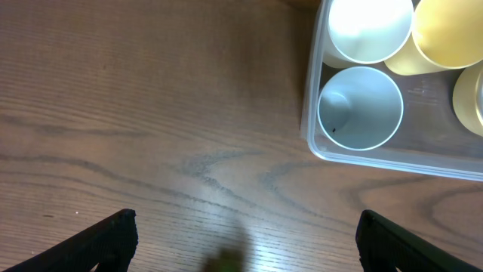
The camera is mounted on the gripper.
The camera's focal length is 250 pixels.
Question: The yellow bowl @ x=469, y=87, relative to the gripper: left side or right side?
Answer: With respect to the fingers, the yellow bowl @ x=469, y=87 is located on the right.

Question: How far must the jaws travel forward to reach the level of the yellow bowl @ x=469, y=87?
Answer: The along-axis distance from the fingertips to the yellow bowl @ x=469, y=87 works out to 7.7 in.

